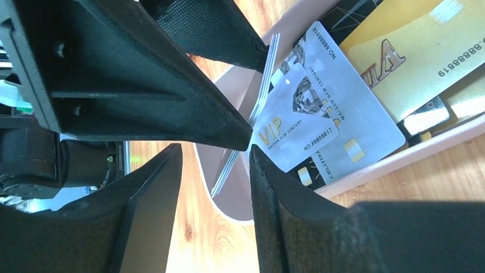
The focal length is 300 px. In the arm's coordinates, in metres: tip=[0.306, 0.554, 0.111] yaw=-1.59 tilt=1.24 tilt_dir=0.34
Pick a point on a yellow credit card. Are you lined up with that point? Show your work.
Yellow credit card: pixel (435, 30)
Spot straight below the gripper: (213, 149)
Offset right in the picture ≈ 0.090 m
Offset up in the picture ≈ 0.051 m
Picture right, in the arm's axes = (cos(yaw), sin(yaw)) = (cos(-1.59), sin(-1.59)) = (-0.019, -1.000)
Picture up, in the arm's axes = (-sin(yaw), cos(yaw)) = (1.000, -0.019)
Move = offset right × picture right + offset up × picture up = 0.090 × (-0.019, -1.000) + 0.051 × (1.000, -0.019) = (0.049, -0.091) m
Target = tip + move = (0.306, 0.554) + (0.049, -0.091) = (0.355, 0.463) m
Distance to move = √(0.049² + (-0.091)²) = 0.103 m
Lined up (within 0.02 m)? 0.103 ≥ 0.02, so no
